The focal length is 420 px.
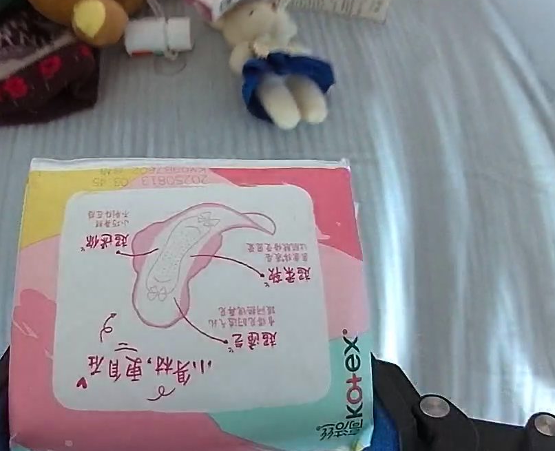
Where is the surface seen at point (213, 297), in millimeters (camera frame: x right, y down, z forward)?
(-13, 14, 84)

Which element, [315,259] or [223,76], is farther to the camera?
[223,76]

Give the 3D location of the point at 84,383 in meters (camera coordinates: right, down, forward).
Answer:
(-0.037, 0.032, 0.074)

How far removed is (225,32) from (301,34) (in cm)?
6.8

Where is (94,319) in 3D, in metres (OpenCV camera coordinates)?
(-0.037, 0.020, 0.079)

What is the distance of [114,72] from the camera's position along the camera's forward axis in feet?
0.944

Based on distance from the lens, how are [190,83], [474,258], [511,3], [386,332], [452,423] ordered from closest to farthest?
[452,423] < [386,332] < [474,258] < [190,83] < [511,3]

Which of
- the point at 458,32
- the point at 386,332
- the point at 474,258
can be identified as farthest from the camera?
the point at 458,32

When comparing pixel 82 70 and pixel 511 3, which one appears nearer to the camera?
pixel 82 70

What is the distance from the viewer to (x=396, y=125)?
0.286 m

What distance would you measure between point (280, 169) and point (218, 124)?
0.194 meters

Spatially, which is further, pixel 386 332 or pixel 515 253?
pixel 515 253

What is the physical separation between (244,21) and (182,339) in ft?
0.801

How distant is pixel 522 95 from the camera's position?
1.025 ft

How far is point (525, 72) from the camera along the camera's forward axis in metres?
0.324

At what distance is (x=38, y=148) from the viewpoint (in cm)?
26.0

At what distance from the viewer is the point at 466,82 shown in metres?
0.310

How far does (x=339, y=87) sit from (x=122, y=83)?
0.160 metres

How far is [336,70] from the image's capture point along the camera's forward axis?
0.302 metres

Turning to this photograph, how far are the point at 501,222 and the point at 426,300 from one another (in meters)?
0.083

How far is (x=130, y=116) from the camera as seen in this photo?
0.274 metres

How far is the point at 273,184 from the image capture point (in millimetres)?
93

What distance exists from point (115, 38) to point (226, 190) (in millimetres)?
230
